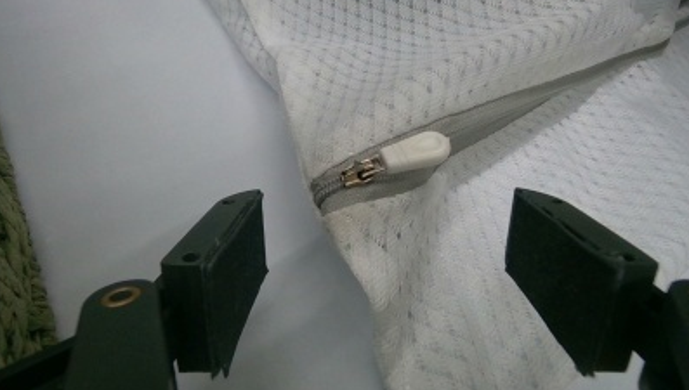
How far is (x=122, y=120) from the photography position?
15.2 centimetres

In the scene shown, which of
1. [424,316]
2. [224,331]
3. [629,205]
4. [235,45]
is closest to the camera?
[224,331]

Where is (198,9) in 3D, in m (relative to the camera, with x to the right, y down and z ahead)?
(-0.075, -0.095, 0.192)

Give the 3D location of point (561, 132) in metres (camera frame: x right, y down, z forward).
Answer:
(0.093, -0.027, 0.160)

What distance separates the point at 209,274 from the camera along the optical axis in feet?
0.215

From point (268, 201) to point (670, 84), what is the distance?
196 millimetres

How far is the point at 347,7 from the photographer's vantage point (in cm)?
16.9

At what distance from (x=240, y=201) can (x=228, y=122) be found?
7.5 cm

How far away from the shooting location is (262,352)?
0.109m

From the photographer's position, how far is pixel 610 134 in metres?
0.161

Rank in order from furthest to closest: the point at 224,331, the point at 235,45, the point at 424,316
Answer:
the point at 235,45 > the point at 424,316 > the point at 224,331

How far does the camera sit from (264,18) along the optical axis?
0.174 m

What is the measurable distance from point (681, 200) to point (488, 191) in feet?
0.255

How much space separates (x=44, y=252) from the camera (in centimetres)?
12.1

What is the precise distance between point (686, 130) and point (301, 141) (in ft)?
0.568

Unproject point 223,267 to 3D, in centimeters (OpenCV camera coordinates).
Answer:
(-2.3, 1.4, 7.1)

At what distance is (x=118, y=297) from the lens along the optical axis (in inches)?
2.62

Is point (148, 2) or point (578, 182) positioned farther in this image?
point (148, 2)

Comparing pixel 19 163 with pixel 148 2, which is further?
pixel 148 2

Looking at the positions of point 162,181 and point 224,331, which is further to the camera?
point 162,181

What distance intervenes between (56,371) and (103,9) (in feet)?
0.634

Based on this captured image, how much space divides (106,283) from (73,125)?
0.235ft

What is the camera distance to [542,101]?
0.535ft
